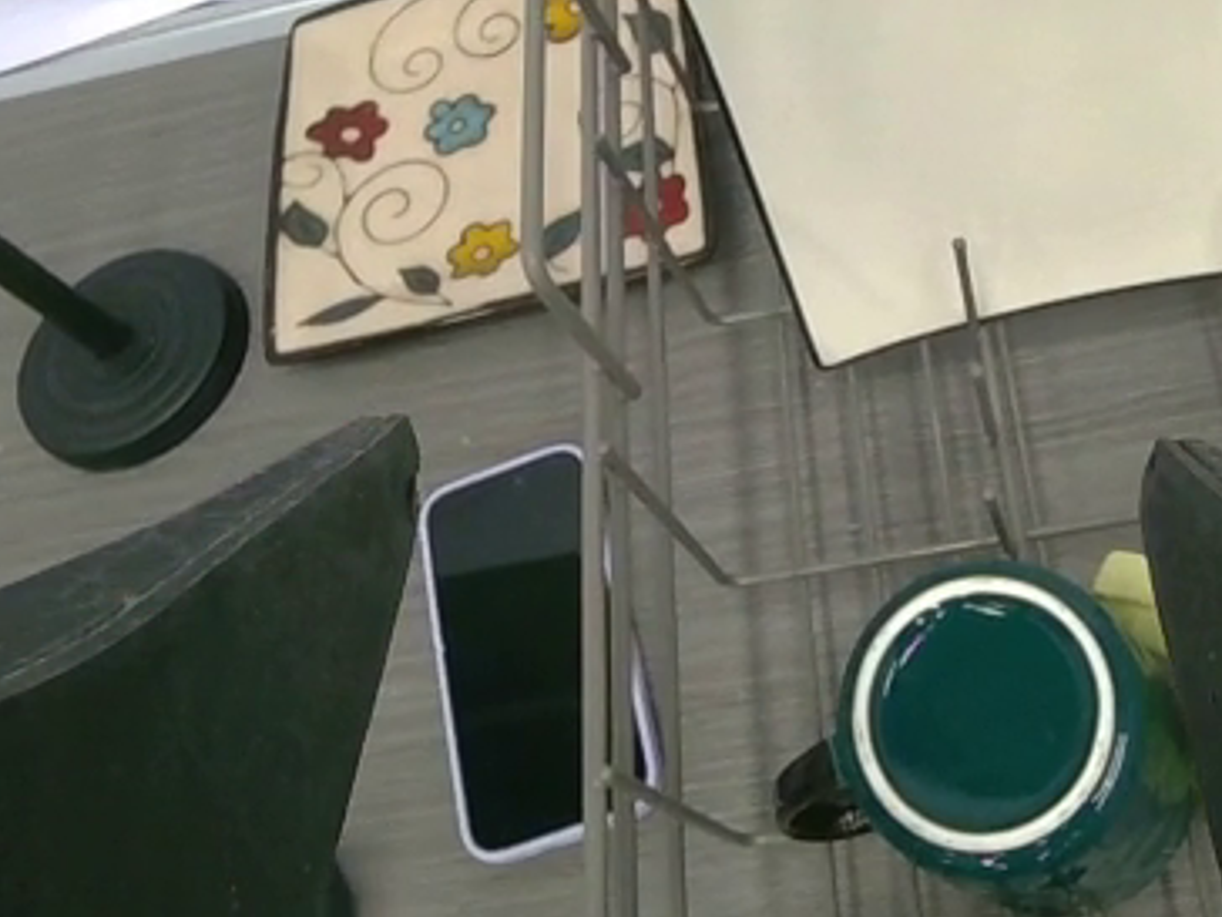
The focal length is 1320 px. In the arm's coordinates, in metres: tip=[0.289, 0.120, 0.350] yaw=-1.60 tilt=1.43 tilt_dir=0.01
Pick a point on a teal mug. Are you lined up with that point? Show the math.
Teal mug: pixel (1005, 747)
Spot straight below the gripper: (995, 820)
Gap right in the picture ≈ 0.004 m
Gap up in the picture ≈ 0.017 m
Picture right, in the arm's axes = (cos(yaw), sin(yaw)) = (cos(-1.60), sin(-1.60)) = (-0.029, -1.000)
Picture up, in the arm's axes = (-sin(yaw), cos(yaw)) = (1.000, -0.029)
Move = gap right × picture right + gap up × picture up = 0.004 × (-0.029, -1.000) + 0.017 × (1.000, -0.029) = (0.017, -0.004) m
New position = tip + move = (0.289, 0.120) + (0.017, -0.004) = (0.306, 0.116) m
Length of the move = √(0.017² + (-0.004)²) = 0.017 m
Lined up (within 0.02 m)? 0.017 < 0.02, so yes
